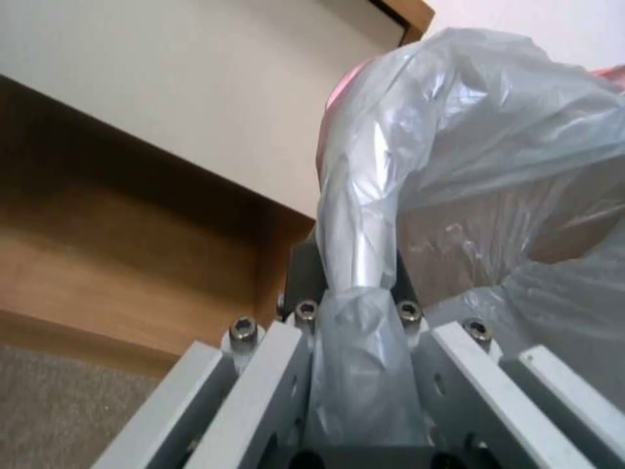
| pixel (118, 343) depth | 0.37 m |
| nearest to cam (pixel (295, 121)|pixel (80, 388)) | Pixel (295, 121) |
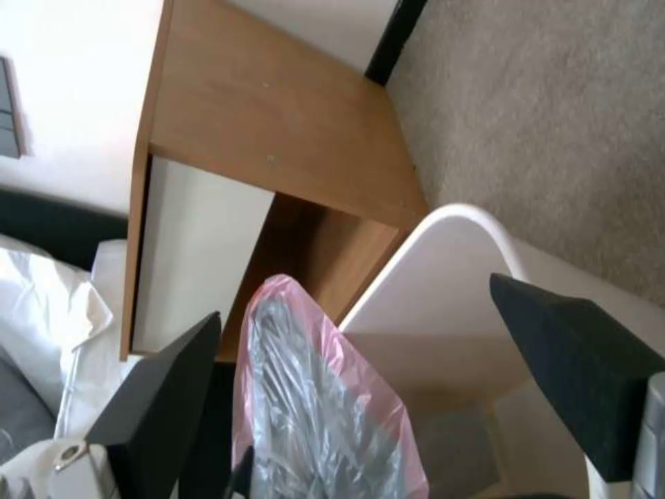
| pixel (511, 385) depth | 0.41 m |
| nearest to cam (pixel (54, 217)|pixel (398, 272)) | Pixel (398, 272) |
